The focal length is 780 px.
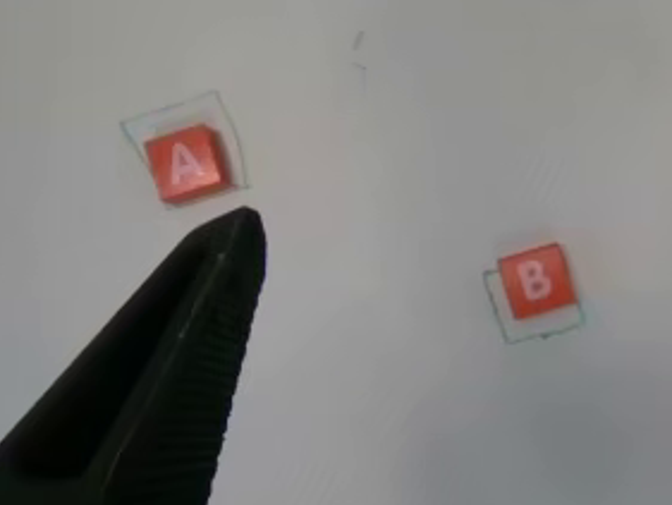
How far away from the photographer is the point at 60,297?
399 millimetres

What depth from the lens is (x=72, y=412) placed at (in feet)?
0.29

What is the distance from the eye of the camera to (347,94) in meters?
0.38

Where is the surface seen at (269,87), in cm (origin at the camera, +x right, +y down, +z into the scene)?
(-3.0, -8.0, 38.8)

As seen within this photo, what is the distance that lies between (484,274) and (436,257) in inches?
0.96

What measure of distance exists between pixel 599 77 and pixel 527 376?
5.90 inches

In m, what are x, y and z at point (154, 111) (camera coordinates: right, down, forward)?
(-0.084, -0.068, 0.397)

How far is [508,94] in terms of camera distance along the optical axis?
36.9 cm

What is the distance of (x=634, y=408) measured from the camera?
0.35m

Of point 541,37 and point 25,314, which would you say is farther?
point 25,314

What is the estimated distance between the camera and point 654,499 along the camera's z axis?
34.6 centimetres

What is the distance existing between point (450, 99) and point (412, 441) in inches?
6.52

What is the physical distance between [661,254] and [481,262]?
0.09 meters

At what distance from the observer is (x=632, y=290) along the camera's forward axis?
354mm

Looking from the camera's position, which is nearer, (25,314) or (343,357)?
(343,357)

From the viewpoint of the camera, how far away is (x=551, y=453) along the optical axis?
0.35 m

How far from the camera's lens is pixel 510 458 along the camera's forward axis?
0.36 metres

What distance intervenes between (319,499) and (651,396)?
16.6 cm

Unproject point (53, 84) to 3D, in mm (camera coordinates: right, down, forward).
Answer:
(-132, -80, 406)

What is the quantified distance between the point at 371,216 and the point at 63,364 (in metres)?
0.16
